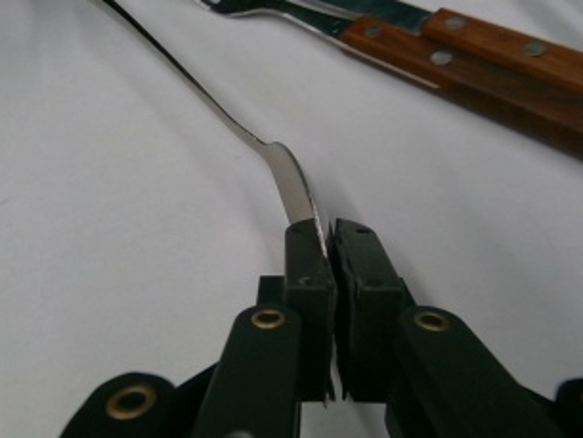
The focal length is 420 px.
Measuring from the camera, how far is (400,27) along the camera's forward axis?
15.0cm

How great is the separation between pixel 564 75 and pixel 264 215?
3.92 inches

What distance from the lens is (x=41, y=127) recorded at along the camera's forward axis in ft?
0.54

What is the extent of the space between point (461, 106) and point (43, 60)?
6.98 inches

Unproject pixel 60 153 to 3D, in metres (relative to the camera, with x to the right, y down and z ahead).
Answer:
(-0.088, -0.025, 0.155)

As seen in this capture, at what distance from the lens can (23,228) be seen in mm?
142

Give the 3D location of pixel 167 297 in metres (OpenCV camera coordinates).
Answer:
(-0.037, 0.023, 0.122)

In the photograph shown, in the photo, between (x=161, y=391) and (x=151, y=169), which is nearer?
(x=161, y=391)

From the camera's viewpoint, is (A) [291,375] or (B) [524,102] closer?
(A) [291,375]

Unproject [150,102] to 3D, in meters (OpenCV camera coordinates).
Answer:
(-0.055, -0.045, 0.161)

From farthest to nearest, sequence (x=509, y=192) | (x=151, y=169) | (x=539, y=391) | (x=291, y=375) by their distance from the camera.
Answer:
(x=151, y=169) > (x=509, y=192) > (x=539, y=391) > (x=291, y=375)

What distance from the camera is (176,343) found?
11.5cm

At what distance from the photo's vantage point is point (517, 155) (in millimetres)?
127

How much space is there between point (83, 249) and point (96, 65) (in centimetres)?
8.8

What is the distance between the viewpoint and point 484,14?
0.16 metres

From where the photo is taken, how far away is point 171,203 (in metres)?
0.14

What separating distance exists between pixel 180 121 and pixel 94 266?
0.06 meters

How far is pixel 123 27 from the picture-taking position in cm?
18.6

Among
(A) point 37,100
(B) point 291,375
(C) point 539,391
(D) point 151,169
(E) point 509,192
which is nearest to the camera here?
(B) point 291,375

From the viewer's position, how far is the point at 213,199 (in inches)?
5.33

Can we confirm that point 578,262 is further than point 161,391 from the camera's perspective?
Yes

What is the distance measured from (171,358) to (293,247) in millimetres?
54

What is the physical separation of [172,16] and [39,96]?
67mm
